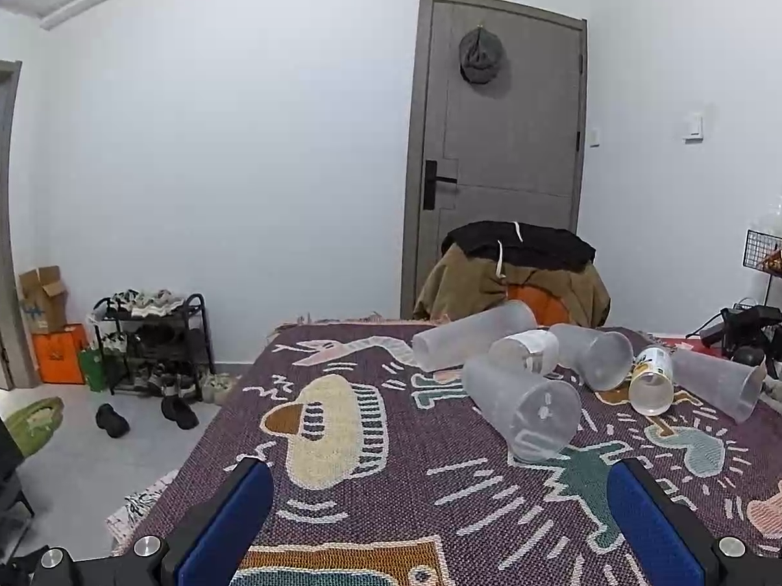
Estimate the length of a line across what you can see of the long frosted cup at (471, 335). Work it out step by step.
Physical size ≈ 19.5 cm
Endpoints: (414, 360), (531, 310)
Apparent size = sqrt((531 - 414)^2 + (360 - 310)^2) = 127 px
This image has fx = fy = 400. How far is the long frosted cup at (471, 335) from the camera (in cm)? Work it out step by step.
Distance from the camera = focal length * physical size / apparent size = 400 * 19.5 / 127 = 61.4 cm
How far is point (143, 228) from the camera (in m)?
1.57
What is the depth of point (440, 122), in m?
1.63
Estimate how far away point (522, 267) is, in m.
1.25
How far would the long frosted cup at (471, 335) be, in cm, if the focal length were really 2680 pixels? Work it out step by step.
Distance from the camera = focal length * physical size / apparent size = 2680 * 19.5 / 127 = 411.5 cm
